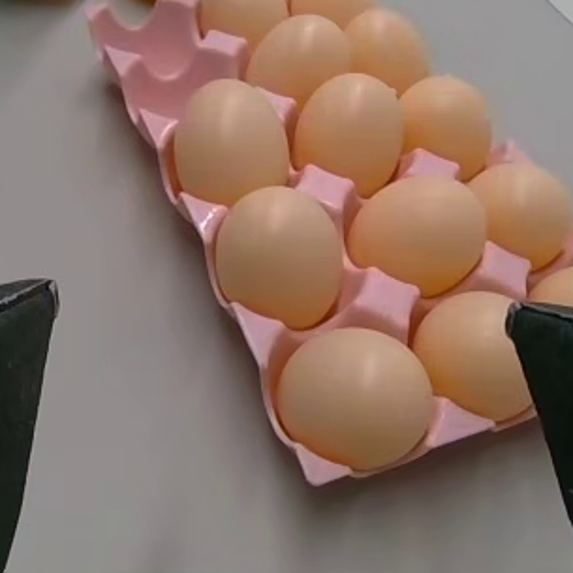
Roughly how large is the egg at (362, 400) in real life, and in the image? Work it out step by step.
Actual size ≈ 4.0 cm
Edge pixels: (288, 363), (424, 431)
Apparent size = sqrt((424 - 288)^2 + (431 - 363)^2) = 152 px
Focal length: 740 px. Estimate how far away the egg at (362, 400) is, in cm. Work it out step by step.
Distance = focal length * actual size / apparent size = 740 * 4.0 / 152 = 19.5 cm
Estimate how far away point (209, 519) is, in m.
0.20
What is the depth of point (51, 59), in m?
0.34
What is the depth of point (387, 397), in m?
0.19
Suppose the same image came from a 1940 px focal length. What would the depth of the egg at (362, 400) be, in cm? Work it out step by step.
Distance = focal length * actual size / apparent size = 1940 * 4.0 / 152 = 51.1 cm
